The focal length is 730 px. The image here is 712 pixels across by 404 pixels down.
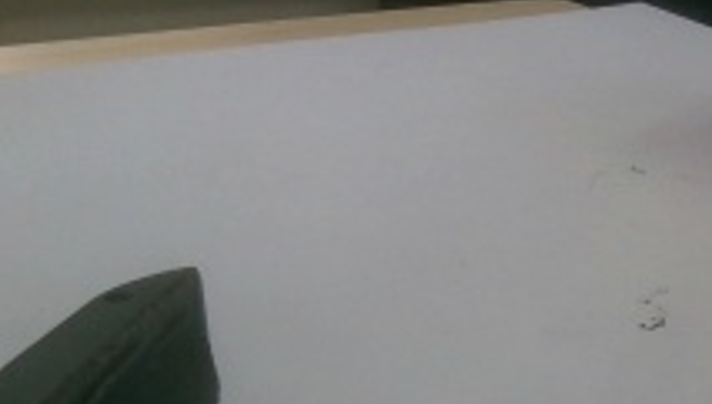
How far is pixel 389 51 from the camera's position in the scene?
1.575ft

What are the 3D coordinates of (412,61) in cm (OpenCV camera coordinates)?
(3.7, -8.9, 46.8)

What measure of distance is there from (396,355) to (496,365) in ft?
0.104

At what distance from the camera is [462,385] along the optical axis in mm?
214

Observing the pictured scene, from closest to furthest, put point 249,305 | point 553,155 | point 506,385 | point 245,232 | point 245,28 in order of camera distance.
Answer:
point 506,385, point 249,305, point 245,232, point 553,155, point 245,28

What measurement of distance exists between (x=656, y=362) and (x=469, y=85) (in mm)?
250

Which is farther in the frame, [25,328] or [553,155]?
[553,155]

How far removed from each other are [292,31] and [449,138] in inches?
9.34

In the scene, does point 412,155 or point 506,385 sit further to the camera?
point 412,155

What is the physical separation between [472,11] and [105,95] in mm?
390

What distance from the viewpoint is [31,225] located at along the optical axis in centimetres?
27.8

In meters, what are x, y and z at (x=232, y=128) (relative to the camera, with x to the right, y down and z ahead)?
(-0.057, -0.034, 0.360)

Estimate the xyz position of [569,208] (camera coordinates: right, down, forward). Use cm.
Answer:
(9.5, 0.3, 31.4)

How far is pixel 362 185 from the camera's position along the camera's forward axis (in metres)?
0.319

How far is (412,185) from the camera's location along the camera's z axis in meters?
0.322

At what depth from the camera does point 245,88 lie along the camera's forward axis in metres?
0.405

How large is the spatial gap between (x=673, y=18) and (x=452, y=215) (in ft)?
1.509

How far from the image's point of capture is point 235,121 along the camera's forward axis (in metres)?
0.365

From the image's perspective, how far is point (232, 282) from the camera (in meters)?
0.253

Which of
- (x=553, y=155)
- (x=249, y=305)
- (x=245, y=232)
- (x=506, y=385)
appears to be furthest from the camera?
(x=553, y=155)

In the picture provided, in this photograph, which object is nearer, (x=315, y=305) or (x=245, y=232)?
(x=315, y=305)

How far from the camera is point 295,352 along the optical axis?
0.735 feet

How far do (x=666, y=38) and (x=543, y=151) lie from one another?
0.962ft
